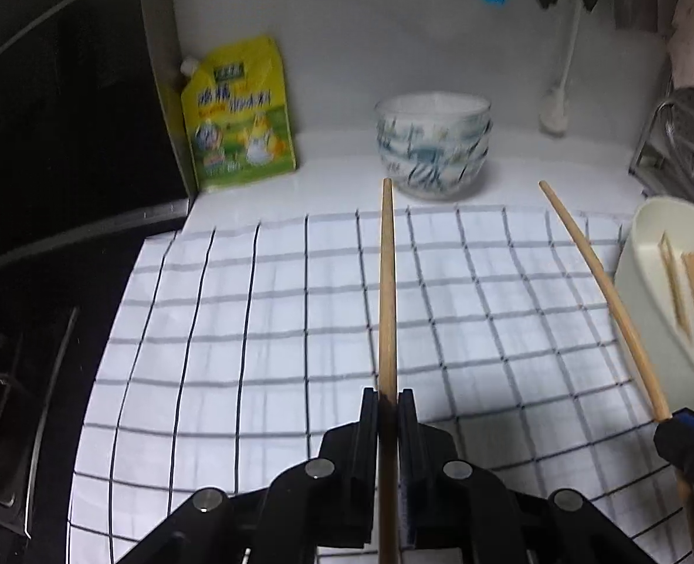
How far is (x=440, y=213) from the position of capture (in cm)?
33.0

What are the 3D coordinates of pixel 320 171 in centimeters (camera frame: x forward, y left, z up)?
(43.3, 3.5, 13.7)

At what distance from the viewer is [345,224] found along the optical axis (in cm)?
32.9

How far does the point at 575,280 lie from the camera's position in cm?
29.0

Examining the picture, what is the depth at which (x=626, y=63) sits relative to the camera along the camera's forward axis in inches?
13.03

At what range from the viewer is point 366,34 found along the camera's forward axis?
346 mm

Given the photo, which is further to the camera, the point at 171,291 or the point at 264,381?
the point at 171,291

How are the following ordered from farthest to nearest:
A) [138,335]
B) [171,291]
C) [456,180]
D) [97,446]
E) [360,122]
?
[360,122], [456,180], [171,291], [138,335], [97,446]

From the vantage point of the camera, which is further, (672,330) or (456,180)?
(456,180)

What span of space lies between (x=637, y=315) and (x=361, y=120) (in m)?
0.38

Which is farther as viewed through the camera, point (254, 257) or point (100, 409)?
point (254, 257)

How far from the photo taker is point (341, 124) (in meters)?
0.43

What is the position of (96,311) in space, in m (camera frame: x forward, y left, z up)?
(0.300, 0.256, -0.024)

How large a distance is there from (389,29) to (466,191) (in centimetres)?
21.7

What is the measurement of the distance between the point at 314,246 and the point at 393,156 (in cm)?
11.9

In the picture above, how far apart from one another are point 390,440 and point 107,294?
0.34 m

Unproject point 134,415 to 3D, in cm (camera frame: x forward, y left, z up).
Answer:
(21.7, 15.9, -9.3)

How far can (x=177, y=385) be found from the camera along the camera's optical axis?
237 mm

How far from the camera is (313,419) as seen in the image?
220 mm

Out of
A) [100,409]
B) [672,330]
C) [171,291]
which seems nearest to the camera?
[672,330]

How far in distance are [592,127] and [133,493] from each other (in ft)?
2.25

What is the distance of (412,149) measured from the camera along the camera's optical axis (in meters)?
0.32

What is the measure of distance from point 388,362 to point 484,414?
0.12 meters
